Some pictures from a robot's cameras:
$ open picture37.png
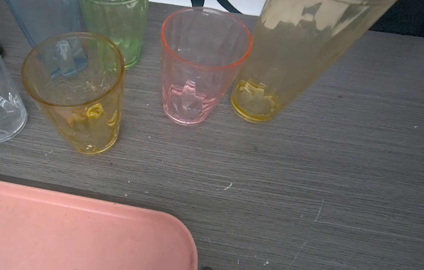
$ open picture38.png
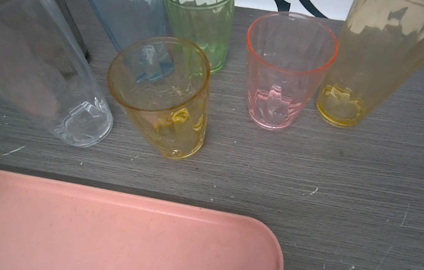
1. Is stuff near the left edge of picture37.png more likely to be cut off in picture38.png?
No
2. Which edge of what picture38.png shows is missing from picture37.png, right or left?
Left
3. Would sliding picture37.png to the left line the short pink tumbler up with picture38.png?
No
